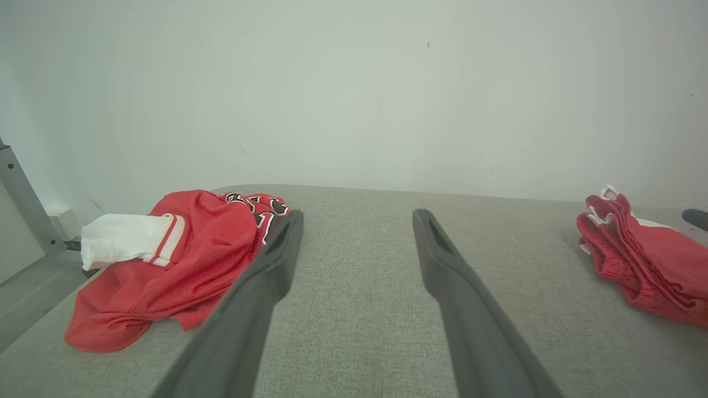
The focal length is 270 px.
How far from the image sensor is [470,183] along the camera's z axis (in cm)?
62.0

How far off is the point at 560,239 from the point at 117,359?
0.48 meters

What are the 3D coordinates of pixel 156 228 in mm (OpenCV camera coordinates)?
(-203, 19, 272)

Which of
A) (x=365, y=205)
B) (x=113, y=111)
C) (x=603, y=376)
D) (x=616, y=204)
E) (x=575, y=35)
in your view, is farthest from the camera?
(x=113, y=111)

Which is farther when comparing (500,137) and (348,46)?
(500,137)

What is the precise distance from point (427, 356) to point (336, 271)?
0.12m

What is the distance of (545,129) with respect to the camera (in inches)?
21.96

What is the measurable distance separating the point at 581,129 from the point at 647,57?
0.562 ft

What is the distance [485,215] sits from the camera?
0.39 meters

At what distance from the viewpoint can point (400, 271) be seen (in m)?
0.28

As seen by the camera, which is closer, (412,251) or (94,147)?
(412,251)

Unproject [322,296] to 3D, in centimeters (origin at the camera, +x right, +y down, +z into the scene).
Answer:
(-2.9, 8.1, 25.1)

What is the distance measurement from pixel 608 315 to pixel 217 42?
0.73 m

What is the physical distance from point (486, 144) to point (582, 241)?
0.31 m

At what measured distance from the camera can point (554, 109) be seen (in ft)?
1.77

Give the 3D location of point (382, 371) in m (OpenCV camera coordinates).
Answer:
(0.021, 0.120, 0.196)

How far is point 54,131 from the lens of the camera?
629mm

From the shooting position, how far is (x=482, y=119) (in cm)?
55.7

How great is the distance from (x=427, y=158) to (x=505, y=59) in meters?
0.24

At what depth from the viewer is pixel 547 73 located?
0.51 m

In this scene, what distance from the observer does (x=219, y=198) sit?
0.33 meters

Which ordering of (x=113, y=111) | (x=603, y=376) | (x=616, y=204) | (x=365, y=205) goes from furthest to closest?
1. (x=113, y=111)
2. (x=365, y=205)
3. (x=616, y=204)
4. (x=603, y=376)

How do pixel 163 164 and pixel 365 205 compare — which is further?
pixel 163 164
